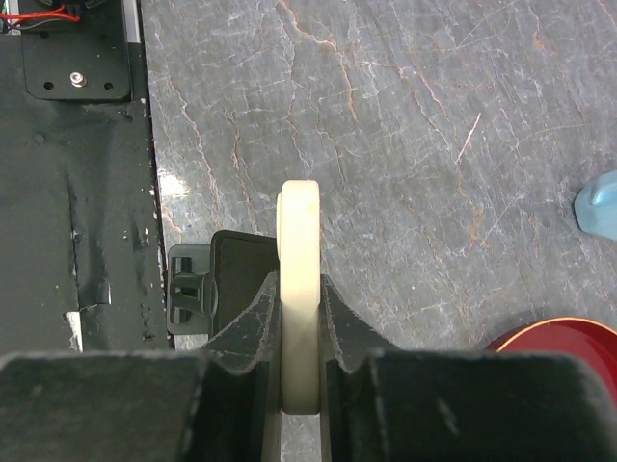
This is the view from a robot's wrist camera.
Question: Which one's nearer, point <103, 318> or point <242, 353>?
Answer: Point <242, 353>.

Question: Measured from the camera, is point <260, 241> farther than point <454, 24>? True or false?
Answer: False.

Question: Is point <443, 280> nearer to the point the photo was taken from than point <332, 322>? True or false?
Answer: False.

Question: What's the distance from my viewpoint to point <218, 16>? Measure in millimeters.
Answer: Approximately 330 millimeters.

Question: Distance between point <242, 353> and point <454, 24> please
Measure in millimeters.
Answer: Approximately 451 millimeters.

